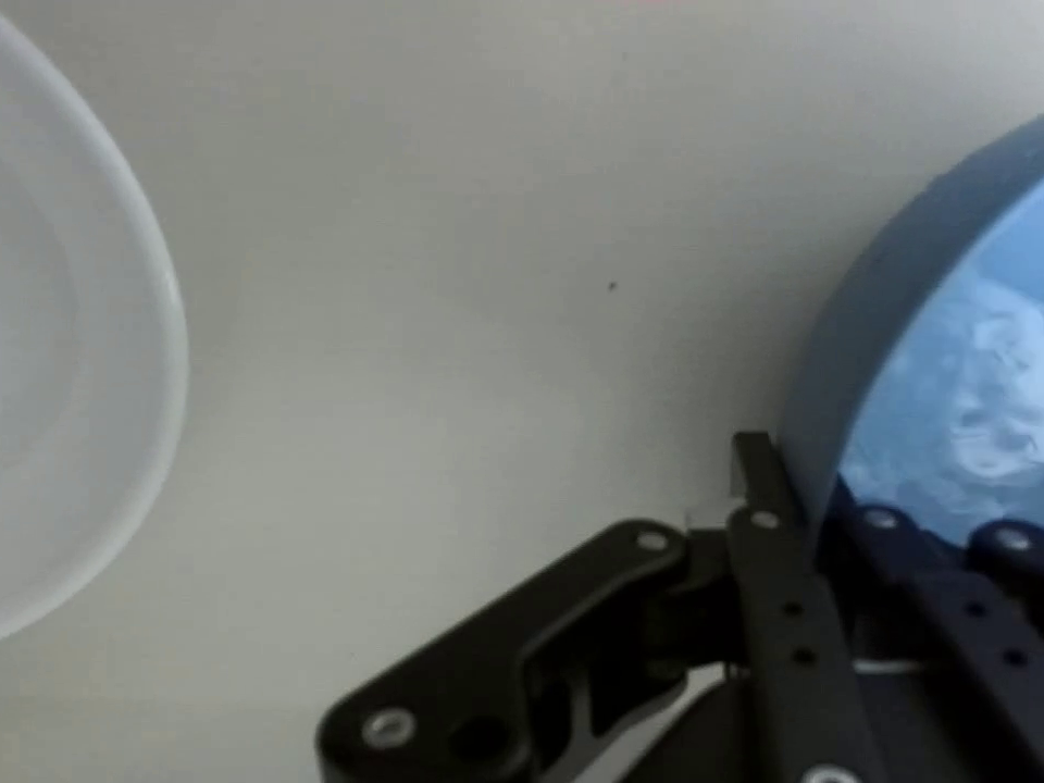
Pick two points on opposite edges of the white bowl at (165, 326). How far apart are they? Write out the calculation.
Actual size ≈ 9.9 cm
Opposite edges: (60, 73), (60, 605)
Size in pixels = 605 − 73 = 532 px
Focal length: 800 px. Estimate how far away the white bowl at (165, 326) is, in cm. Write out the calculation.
Distance = focal length × actual size ÷ size in pixels = 800 × 9.9 ÷ 532 = 14.9 cm
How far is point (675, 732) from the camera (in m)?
0.088
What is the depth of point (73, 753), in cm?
19.8
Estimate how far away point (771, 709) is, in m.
0.078
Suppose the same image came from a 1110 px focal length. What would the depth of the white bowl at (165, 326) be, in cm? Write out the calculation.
Distance = focal length × actual size ÷ size in pixels = 1110 × 9.9 ÷ 532 = 20.7 cm
